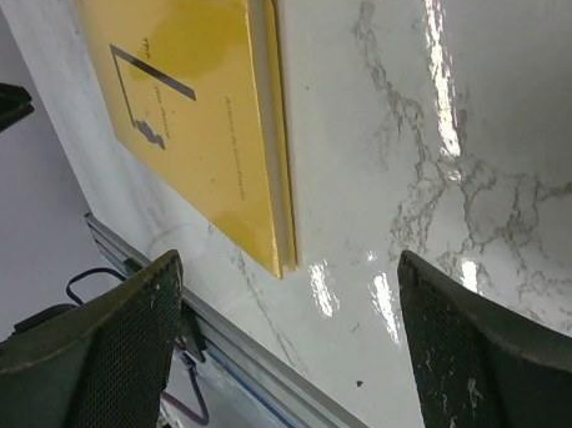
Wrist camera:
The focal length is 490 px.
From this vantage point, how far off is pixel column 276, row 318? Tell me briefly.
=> About 32.8 centimeters from the camera.
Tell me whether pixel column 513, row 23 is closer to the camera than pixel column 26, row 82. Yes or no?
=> yes
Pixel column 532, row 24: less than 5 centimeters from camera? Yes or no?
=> no
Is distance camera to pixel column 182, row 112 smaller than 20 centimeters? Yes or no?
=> no
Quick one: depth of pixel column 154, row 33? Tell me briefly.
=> Around 24.5 centimeters.
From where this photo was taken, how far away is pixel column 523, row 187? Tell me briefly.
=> Looks like 13.3 centimeters.
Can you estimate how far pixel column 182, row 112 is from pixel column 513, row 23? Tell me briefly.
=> Estimated: 18.5 centimeters.
